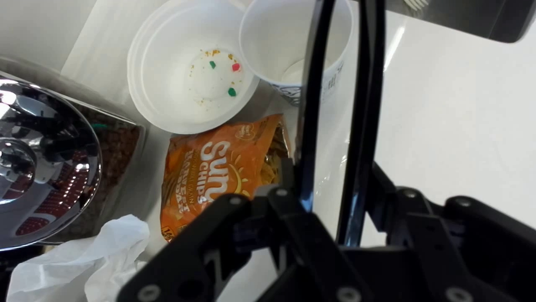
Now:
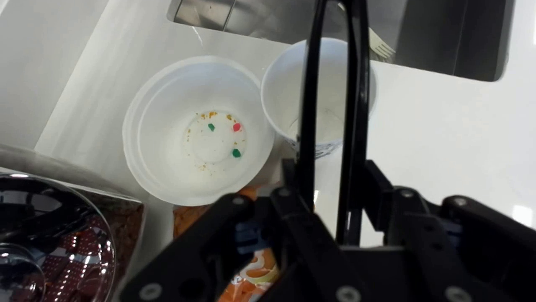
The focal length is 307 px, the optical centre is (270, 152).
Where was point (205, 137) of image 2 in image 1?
[206, 74]
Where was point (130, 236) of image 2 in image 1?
[122, 152]
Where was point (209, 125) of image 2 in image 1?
[211, 62]
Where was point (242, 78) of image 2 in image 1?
[241, 17]
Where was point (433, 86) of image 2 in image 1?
[441, 43]
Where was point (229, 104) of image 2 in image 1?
[230, 43]
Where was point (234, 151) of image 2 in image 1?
[230, 90]
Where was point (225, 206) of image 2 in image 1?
on the gripper
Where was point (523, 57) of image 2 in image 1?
out of view
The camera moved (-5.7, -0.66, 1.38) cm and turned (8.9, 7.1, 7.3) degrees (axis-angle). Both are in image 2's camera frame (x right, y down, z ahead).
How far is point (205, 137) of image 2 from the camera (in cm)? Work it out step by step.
Match in image 1: (206, 74)
Lens distortion: small
With the camera's turn undone = (206, 74) rotated by (-8.9, -7.1, -7.3) degrees = (161, 132)
Parallax in x = 161 - 205 = -44 px
Pixels from centre = 161 - 270 = -109 px
Depth = (focal length * move right - pixels from centre * move ahead) / parallax = (307 * (-5.7) - (-109) * 1.38) / (-44) = (-1749.9 - (-150.42)) / (-44) = -1599.48 / (-44) = 36.4 cm
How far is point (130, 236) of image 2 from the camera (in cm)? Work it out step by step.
Match in image 1: (122, 152)
Lens distortion: small
With the camera's turn undone = (122, 152) rotated by (-8.9, -7.1, -7.3) degrees = (73, 225)
Parallax in x = 73 - 130 = -57 px
Pixels from centre = 73 - 270 = -197 px
Depth = (focal length * move right - pixels from centre * move ahead) / parallax = (307 * (-5.7) - (-197) * 1.38) / (-57) = (-1749.9 - (-271.86)) / (-57) = -1478.04 / (-57) = 25.9 cm
